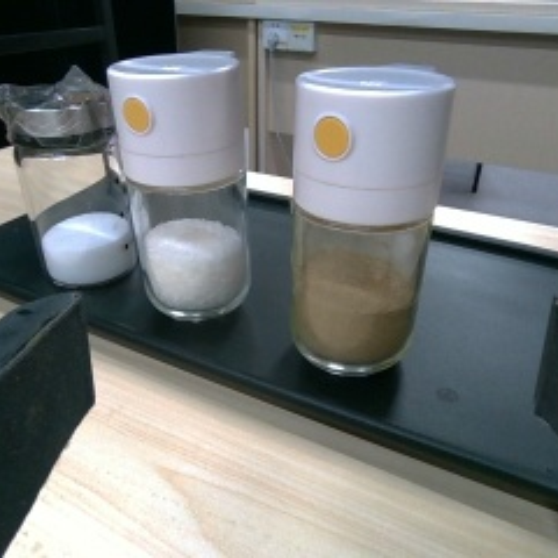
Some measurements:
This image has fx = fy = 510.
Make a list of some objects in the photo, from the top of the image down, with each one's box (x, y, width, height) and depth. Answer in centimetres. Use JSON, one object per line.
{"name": "white power socket", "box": [263, 21, 53, 32], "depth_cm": 156.5}
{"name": "glass spice shaker", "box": [107, 53, 144, 268], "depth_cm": 21.4}
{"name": "glass spice shaker", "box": [291, 65, 165, 312], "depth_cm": 17.5}
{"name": "glass jar", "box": [12, 128, 125, 158], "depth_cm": 27.9}
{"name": "glass jar", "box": [130, 172, 119, 149], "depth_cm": 24.9}
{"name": "glass jar", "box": [291, 205, 139, 169], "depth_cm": 20.7}

